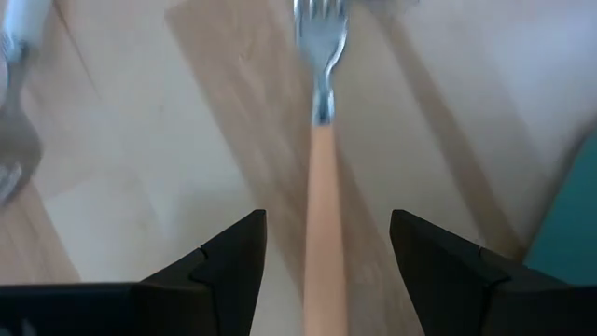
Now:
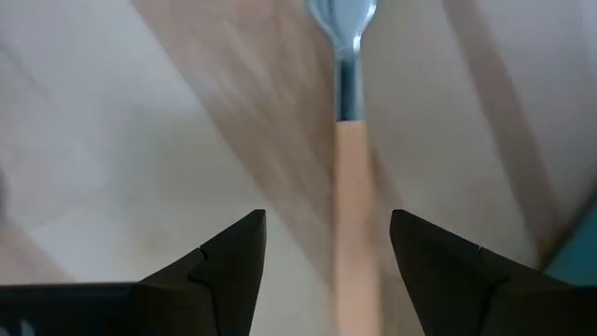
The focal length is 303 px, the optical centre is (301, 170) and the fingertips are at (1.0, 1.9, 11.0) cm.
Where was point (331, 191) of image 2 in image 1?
[305, 186]
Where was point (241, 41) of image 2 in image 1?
[247, 67]
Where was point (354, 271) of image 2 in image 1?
[323, 271]
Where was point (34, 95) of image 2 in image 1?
[86, 87]
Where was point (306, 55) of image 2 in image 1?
[293, 81]
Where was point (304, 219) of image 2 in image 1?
[281, 213]
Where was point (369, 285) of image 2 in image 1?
[339, 287]
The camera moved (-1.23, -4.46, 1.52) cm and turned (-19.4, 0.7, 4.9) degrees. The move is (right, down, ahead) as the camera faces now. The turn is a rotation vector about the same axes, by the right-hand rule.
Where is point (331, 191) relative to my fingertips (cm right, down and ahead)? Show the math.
Same point in image 1: (305, 186)
Lens distortion: small
With the camera's turn undone = (305, 186) rotated by (19.4, -0.7, -4.9) degrees = (298, 81)
Parallax in y = 81 − 191 = -110 px
Pixels from centre = 81 − 170 = -89 px
Depth = (focal length × move down − pixels from centre × move ahead) ÷ parallax = (303 × (-4.46) − (-89) × 1.52) ÷ (-110) = (-1351.38 − (-135.28)) ÷ (-110) = -1216.1 ÷ (-110) = 11.1 cm
Right of the camera = (x − centre x) × depth ÷ focal length = (331 − 301) × 11.1 ÷ 303 = 1.1 cm
Down from the camera = (y − centre y) × depth ÷ focal length = (191 − 170) × 11.1 ÷ 303 = 0.8 cm
From the fingertips = (right, down, depth) − fingertips = (1.1, 0.8, 11.1) − (1.0, 1.9, 11.0) = (0.1, -1.1, 0.1) cm
If I closed now, would that point be between the fingertips? maybe
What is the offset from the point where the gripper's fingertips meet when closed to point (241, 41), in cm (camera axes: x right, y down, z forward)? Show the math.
Same point in image 1: (247, 67)
Lens distortion: small
With the camera's turn undone = (247, 67) rotated by (19.4, -0.7, -4.9) degrees = (217, -62)
Parallax in y = -62 − 41 = -103 px
Pixels from centre = -62 − 170 = -232 px
Depth = (focal length × move down − pixels from centre × move ahead) ÷ parallax = (303 × (-4.46) − (-232) × 1.52) ÷ (-103) = (-1351.38 − (-352.64)) ÷ (-103) = -998.74 ÷ (-103) = 9.7 cm
Right of the camera = (x − centre x) × depth ÷ focal length = (241 − 301) × 9.7 ÷ 303 = -1.9 cm
Down from the camera = (y − centre y) × depth ÷ focal length = (41 − 170) × 9.7 ÷ 303 = -4.1 cm
From the fingertips = (right, down, depth) − fingertips = (-1.9, -4.1, 9.7) − (1.0, 1.9, 11.0) = (-2.9, -6.0, -1.3) cm
If I closed now, would that point be between the fingertips? no
